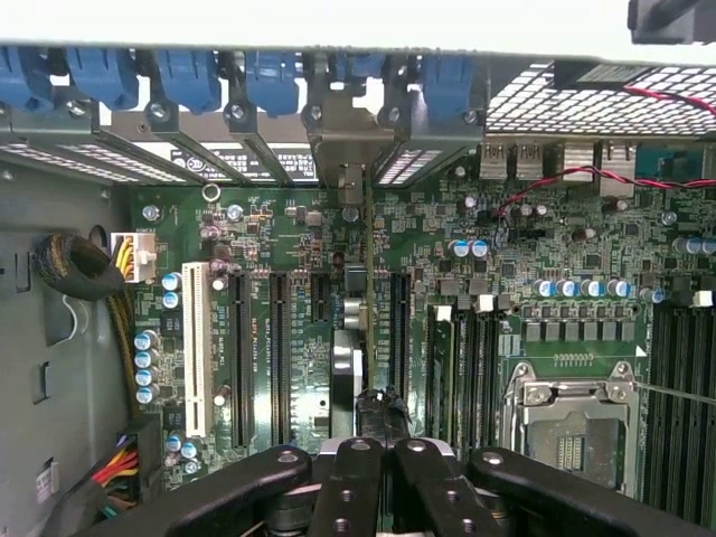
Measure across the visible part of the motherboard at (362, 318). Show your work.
Physical size ≈ 30.1 cm
Edge pixels: (136, 312), (706, 329)
Apparent size = √((706 − 136)² + (329 − 312)²) = 570 px
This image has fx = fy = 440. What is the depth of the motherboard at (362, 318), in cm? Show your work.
Distance from the camera = focal length × physical size ÷ apparent size = 440 × 30.1 ÷ 570 = 23.2 cm
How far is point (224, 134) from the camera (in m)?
0.127
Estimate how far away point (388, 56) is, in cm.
10.7
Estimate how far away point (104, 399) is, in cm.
20.8
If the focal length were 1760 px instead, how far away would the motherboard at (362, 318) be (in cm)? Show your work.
Distance from the camera = focal length × physical size ÷ apparent size = 1760 × 30.1 ÷ 570 = 92.9 cm
